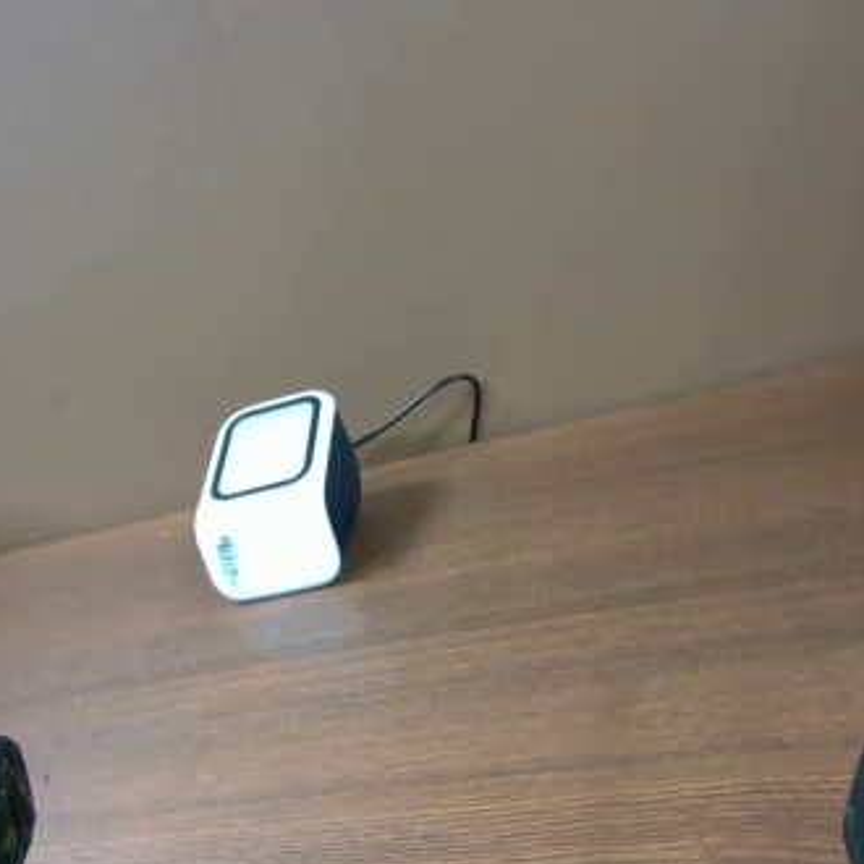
Looking down the gripper's axis, the fingertips are behind the white barcode scanner by 40.0 centimeters.
Compared with the jaws, the white barcode scanner is off to the left.
